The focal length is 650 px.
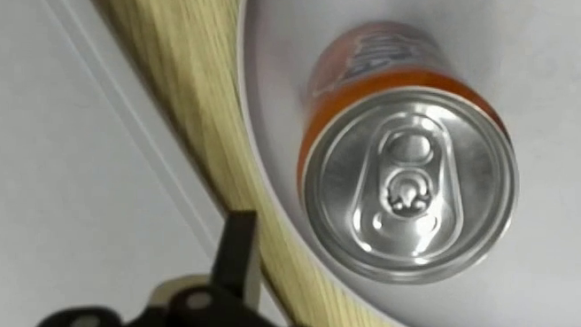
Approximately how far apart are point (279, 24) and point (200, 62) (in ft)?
0.119

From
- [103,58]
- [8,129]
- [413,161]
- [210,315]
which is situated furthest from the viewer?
[8,129]

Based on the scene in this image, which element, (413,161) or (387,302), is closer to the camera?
(413,161)

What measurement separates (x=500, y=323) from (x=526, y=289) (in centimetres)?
1.9

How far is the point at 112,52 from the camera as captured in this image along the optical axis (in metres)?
0.241

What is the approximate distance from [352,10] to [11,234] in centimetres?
17.3

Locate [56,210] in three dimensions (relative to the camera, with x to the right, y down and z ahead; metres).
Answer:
(-0.099, 0.020, 0.278)

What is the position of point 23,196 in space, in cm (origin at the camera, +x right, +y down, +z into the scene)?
(-11.2, 1.4, 27.6)

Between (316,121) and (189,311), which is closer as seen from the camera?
(189,311)

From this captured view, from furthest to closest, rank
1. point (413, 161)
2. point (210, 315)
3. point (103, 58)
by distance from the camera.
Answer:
point (103, 58) → point (413, 161) → point (210, 315)

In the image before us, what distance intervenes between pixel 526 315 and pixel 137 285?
173mm

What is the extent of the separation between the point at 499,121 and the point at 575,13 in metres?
0.117

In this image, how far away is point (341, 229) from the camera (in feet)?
0.541

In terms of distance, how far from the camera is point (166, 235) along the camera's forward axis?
11.05 inches

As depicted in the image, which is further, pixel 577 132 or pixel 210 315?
pixel 577 132

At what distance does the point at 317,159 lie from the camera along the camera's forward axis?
0.523 feet

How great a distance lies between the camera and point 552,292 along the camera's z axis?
282mm

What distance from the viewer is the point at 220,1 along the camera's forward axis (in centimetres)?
25.1

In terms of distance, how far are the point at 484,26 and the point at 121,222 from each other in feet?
0.558

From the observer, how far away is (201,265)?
0.934 ft

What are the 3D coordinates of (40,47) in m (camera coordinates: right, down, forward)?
(-0.098, -0.045, 0.256)

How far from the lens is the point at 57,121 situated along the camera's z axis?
266 millimetres

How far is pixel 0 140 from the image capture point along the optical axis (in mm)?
269
